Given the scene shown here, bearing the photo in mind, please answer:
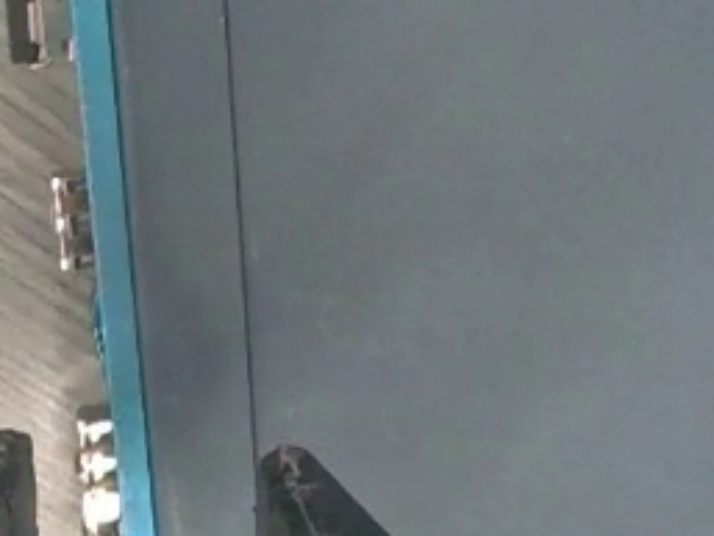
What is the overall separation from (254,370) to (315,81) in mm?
43

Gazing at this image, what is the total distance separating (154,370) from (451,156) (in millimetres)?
53

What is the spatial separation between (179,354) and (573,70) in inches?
2.76

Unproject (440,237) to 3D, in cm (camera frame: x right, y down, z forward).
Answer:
(1.2, -0.4, 18.2)

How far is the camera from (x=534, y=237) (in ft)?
0.61

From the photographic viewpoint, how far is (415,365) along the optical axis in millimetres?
186

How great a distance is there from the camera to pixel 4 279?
0.20 metres

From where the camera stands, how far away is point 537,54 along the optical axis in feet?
0.59

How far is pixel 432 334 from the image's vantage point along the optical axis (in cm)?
18.6

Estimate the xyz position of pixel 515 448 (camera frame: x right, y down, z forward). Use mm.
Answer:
(24, 29, 194)

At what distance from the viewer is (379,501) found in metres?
0.19

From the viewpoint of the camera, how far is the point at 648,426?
19.9 centimetres

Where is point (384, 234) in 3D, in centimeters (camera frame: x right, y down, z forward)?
(0.3, -0.5, 18.0)

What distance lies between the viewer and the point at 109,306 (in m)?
0.17

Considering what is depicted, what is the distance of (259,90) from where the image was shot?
16.9 cm

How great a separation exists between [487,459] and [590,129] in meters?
0.05

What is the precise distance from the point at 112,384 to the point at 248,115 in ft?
0.14

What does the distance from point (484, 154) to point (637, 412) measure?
0.05m
